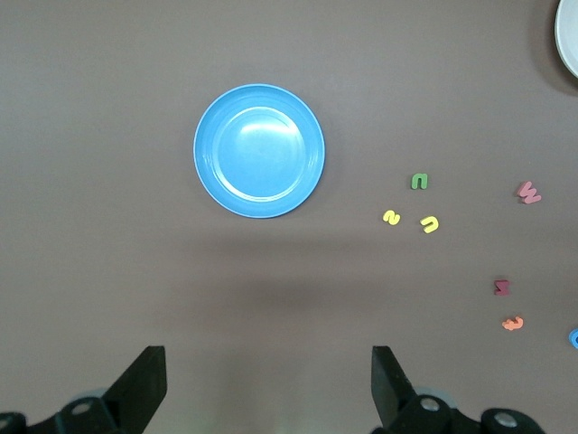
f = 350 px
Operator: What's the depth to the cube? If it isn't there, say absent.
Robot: absent
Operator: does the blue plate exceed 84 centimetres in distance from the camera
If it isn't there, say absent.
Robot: Nope.
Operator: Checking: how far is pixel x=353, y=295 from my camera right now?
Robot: About 58.2 centimetres.
